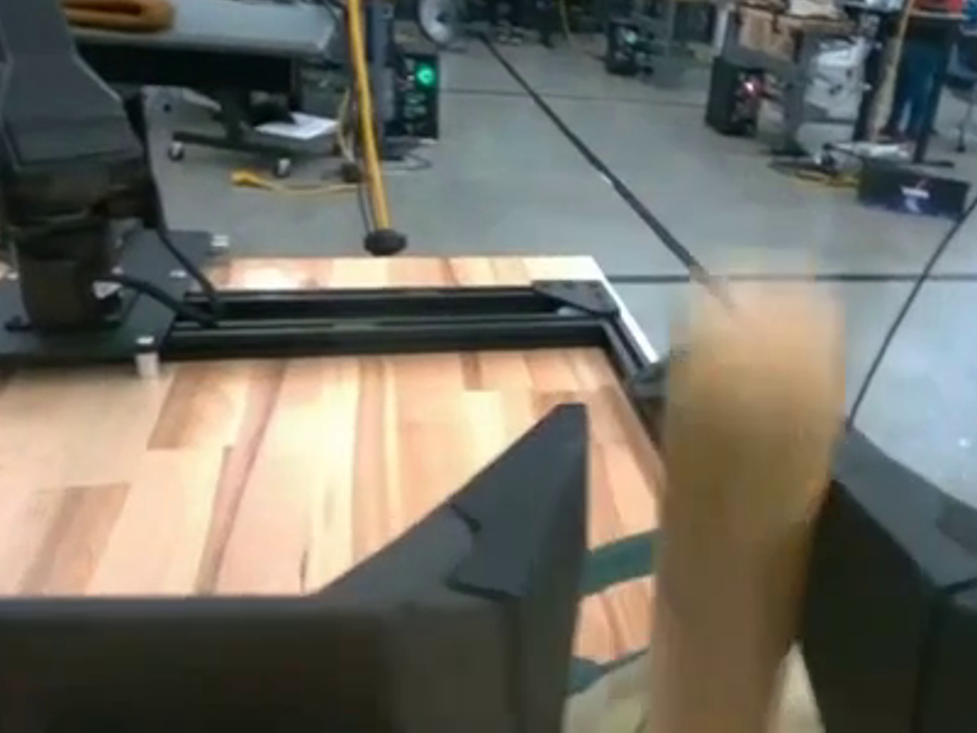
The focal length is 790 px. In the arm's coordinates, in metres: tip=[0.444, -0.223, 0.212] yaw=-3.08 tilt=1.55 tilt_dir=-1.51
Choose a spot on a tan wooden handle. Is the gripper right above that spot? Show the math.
Tan wooden handle: pixel (746, 476)
Spot straight below the gripper: below the picture
Gap right in the picture: about 0.002 m
Gap up in the picture: about -0.026 m (as if seen from straight overhead; perspective puts the point's pixel above the landing spot)
Picture right, in the arm's axes = (cos(yaw), sin(yaw)) = (cos(-3.08), sin(-3.08)) = (-0.998, -0.062)
Picture up, in the arm's axes = (-sin(yaw), cos(yaw)) = (0.062, -0.998)
Move = gap right * picture right + gap up * picture up = 0.002 * (-0.998, -0.062) + (-0.026) * (0.062, -0.998) = (-0.004, 0.026) m
Target = tip + move = (0.444, -0.223) + (-0.004, 0.026) = (0.440, -0.197) m
Length of the move = sqrt((-0.004)^2 + 0.026^2) = 0.026 m
Lined up (within 0.02 m)? 0.026 >= 0.02, so no
